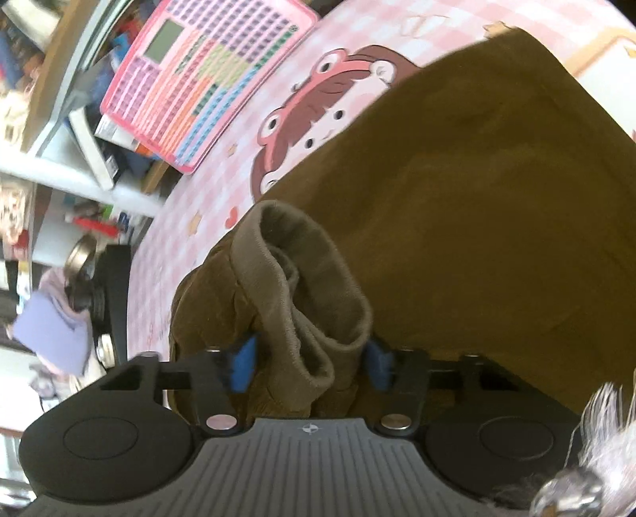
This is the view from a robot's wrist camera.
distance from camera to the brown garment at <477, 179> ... 0.126 m
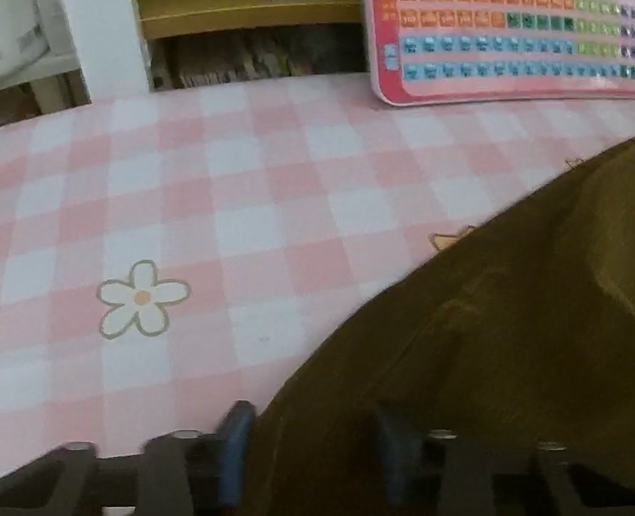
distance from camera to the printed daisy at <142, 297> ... 0.196 m
